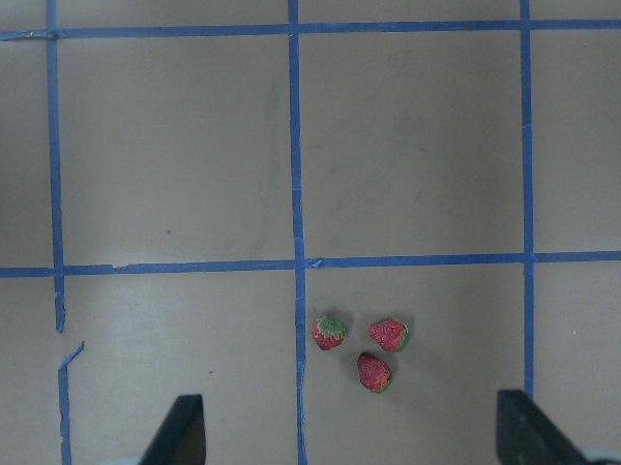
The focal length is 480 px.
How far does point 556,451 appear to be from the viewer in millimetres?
111

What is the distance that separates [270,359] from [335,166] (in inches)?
8.20

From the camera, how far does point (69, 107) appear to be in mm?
480

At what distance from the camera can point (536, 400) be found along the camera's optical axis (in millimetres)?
502

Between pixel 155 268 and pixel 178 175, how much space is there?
3.83 inches

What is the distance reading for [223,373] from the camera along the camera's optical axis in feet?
1.62

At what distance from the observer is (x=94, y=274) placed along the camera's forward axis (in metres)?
0.49

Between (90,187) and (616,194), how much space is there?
0.54 m

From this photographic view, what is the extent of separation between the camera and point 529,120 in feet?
1.60

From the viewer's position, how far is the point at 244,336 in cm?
49.4

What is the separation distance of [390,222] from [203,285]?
7.93 inches

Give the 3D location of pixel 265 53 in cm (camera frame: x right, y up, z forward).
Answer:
(-4.5, 18.0, 48.0)

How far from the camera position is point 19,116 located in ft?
1.57

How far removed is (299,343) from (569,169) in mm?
329

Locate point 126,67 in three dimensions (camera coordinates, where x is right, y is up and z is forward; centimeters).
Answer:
(-18.3, 16.5, 47.9)

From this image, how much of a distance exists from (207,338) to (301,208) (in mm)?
165

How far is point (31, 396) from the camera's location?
491 mm

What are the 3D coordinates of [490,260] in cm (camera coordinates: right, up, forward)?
(18.5, -2.9, 49.4)
